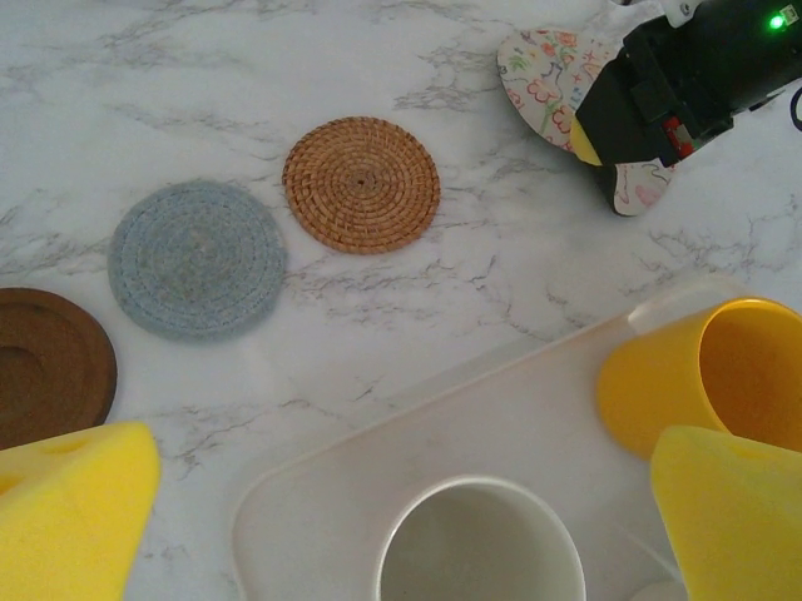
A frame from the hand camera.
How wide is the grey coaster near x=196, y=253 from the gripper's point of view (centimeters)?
Around 10.4 centimeters across.
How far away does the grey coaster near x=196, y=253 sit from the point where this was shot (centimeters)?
About 30.3 centimeters from the camera.
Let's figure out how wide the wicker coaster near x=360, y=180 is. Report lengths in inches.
roughly 4.2 inches
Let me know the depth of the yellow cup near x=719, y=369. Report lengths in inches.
Maybe 11.7 inches.
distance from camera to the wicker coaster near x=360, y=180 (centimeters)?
Looks like 33.9 centimeters.
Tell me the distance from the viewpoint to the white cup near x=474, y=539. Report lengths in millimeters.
It's about 266 millimeters away.
